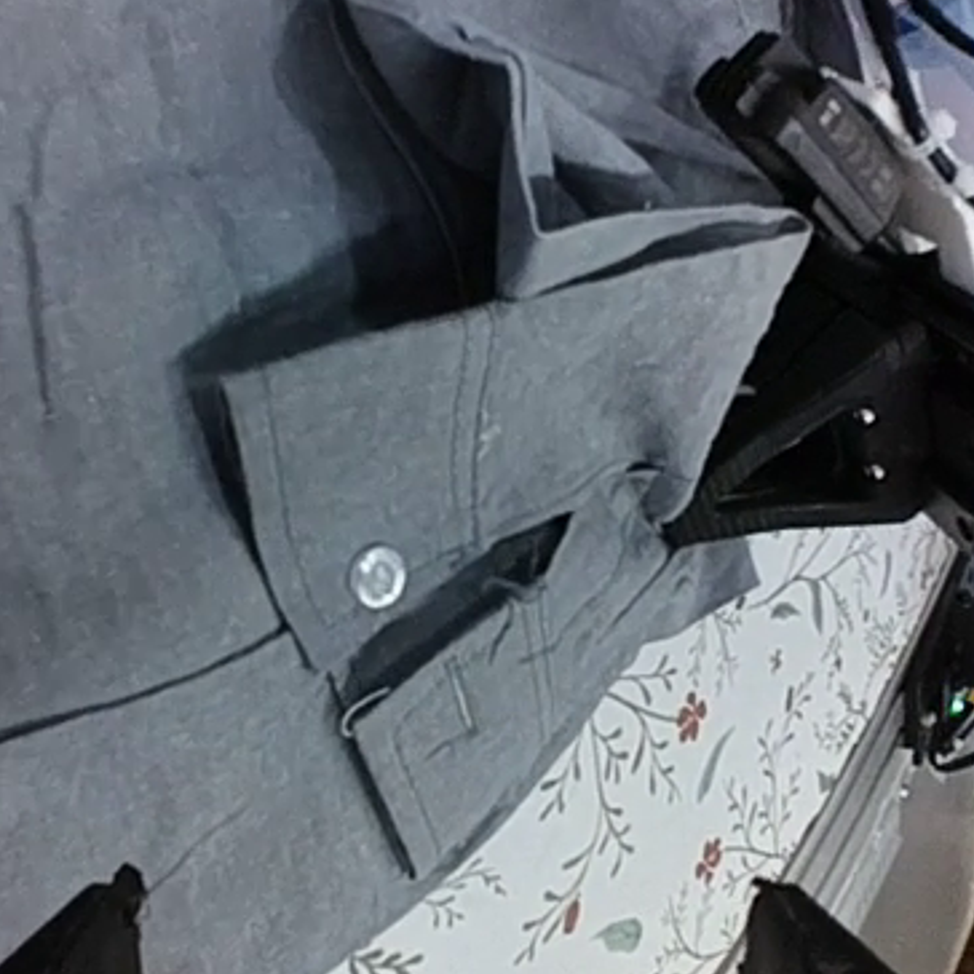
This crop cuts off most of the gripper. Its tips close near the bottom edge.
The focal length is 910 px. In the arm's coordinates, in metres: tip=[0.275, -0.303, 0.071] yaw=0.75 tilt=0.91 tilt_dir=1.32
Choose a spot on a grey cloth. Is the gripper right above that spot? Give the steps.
Grey cloth: pixel (81, 274)
Where the gripper would land: (144, 788)
Error right in the image: about -0.011 m
Error up in the image: about 0.082 m
Image right, in the arm's axes = (cos(yaw), sin(yaw)) = (cos(0.75), sin(0.75)) = (0.732, 0.682)
Image up, in the arm's axes = (-sin(yaw), cos(yaw)) = (-0.682, 0.732)
Move = error right * image right + error up * image up = -0.011 * (0.732, 0.682) + 0.082 * (-0.682, 0.732) = (-0.064, 0.053) m
New position = tip + move = (0.275, -0.303) + (-0.064, 0.053) = (0.211, -0.250) m
Distance to move = sqrt((-0.064)^2 + 0.053^2) = 0.083 m
Lined up (within 0.02 m)? 0.083 >= 0.02, so no
